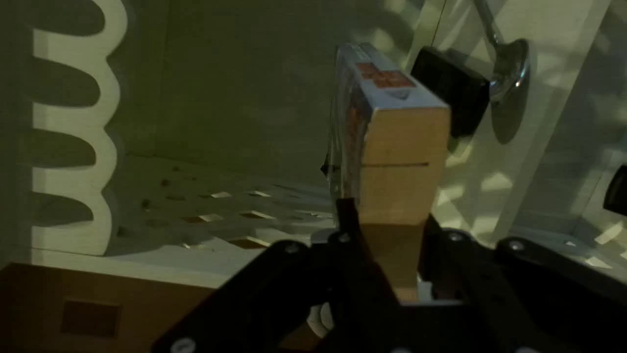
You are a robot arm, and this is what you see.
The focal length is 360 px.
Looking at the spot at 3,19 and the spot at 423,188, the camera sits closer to the spot at 423,188.
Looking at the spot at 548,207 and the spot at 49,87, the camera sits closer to the spot at 49,87.
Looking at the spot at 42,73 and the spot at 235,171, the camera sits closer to the spot at 42,73.
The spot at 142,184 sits 0.37 meters from the camera.
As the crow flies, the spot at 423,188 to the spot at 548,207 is 0.51 meters.
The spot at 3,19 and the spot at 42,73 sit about 0.03 meters from each other.
